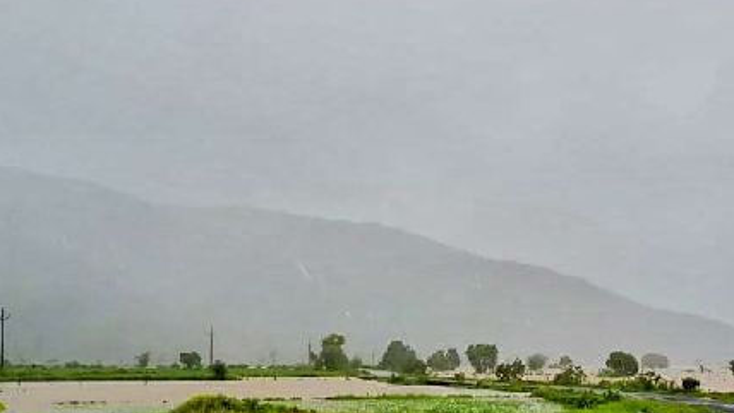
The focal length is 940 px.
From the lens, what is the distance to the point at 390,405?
2586 inches

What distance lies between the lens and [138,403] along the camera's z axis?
72431 millimetres

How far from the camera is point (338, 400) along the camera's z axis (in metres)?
73.7

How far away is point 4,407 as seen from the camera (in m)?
66.6

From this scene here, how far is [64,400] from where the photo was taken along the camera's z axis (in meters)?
77.6
